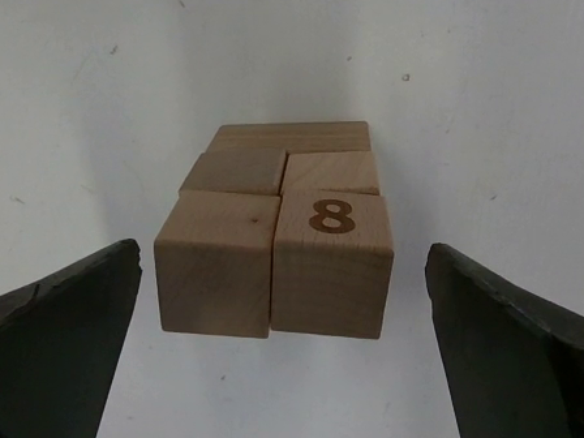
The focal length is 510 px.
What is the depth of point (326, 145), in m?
0.183
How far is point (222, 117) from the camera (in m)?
0.207
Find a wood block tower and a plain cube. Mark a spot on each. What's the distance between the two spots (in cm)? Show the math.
Wood block tower: at (277, 240), depth ≈ 12.8 cm
Plain cube: at (320, 171), depth ≈ 16.5 cm
Difference in the image plane ≈ 2.2 cm
Depth difference = 16.5 - 12.8 = 3.7 cm
Total distance = √(difference in the image plane² + depth difference²) = √(2.2² + 3.7²) = 4.3 cm
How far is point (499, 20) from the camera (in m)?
0.182
